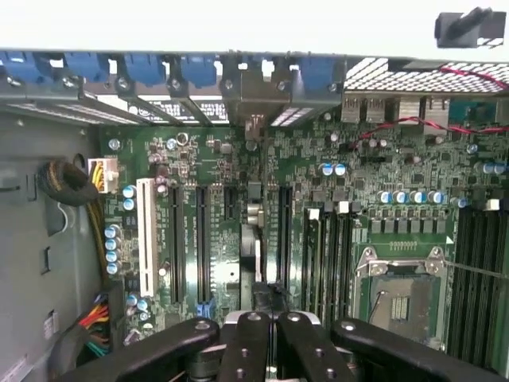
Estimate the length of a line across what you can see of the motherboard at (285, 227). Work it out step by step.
Actual size ≈ 27.3 cm
Edge pixels: (106, 222), (457, 233)
Size in the image = √((457 - 106)² + (233 - 222)²) = 351 px
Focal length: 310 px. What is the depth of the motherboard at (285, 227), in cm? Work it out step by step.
Distance from the camera = focal length · actual size / size in the image = 310 · 27.3 / 351 = 24.1 cm
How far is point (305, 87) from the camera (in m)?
0.121
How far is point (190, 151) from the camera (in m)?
0.231
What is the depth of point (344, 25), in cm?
8.1
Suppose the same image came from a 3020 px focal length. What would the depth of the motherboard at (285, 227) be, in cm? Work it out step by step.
Distance from the camera = focal length · actual size / size in the image = 3020 · 27.3 / 351 = 234.9 cm
